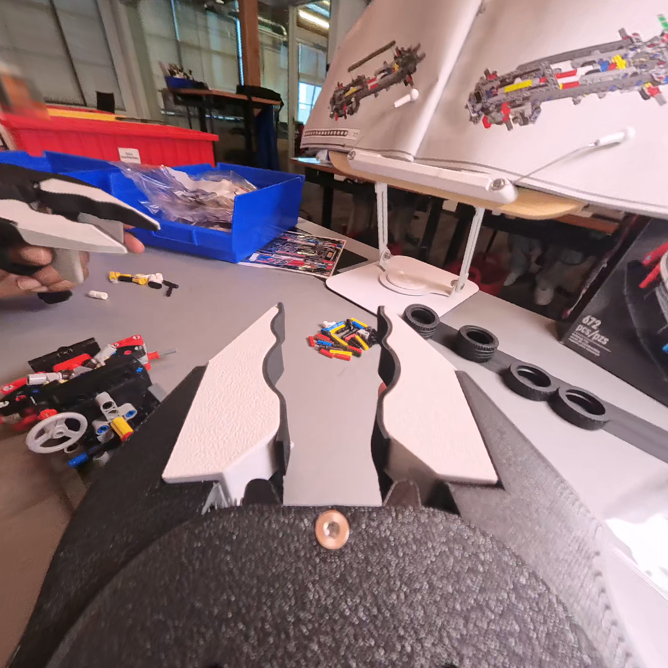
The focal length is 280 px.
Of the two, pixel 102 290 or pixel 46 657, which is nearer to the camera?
pixel 46 657

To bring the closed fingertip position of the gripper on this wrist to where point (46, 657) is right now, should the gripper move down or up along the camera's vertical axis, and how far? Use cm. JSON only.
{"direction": "down", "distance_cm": 6.0}

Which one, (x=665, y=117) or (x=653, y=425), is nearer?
(x=665, y=117)

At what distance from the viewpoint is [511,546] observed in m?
0.051

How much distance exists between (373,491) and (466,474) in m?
0.145

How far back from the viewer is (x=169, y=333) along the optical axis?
0.297 m

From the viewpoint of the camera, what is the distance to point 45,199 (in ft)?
0.771

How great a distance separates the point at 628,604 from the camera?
0.152 meters

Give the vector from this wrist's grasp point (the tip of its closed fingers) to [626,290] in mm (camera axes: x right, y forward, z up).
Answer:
(306, 141, 31)

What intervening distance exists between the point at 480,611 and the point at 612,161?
0.332 metres

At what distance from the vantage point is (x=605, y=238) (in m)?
1.199

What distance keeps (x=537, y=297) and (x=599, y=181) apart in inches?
78.41

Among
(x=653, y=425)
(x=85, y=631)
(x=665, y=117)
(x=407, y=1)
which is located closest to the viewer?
(x=85, y=631)

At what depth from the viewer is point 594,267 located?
365 millimetres

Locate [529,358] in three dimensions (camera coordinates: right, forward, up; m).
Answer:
(0.228, 0.327, -0.028)

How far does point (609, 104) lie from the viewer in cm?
22.8

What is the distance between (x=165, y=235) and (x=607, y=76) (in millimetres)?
532

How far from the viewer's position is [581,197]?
24.0 centimetres

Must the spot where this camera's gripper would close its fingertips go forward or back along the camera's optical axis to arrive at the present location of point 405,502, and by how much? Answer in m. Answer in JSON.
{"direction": "back", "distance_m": 0.096}

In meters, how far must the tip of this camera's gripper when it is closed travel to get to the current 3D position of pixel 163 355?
0.204

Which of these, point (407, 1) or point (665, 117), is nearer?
point (665, 117)

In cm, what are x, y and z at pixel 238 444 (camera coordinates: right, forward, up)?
(-2.3, 6.8, -2.7)

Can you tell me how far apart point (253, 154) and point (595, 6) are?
365.9 cm

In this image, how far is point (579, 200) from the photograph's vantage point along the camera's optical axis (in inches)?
9.56

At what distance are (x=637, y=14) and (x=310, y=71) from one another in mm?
6486

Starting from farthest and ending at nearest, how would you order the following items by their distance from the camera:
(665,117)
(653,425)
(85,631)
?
(653,425), (665,117), (85,631)

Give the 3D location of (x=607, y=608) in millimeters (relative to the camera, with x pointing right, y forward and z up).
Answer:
(44, 45, -44)
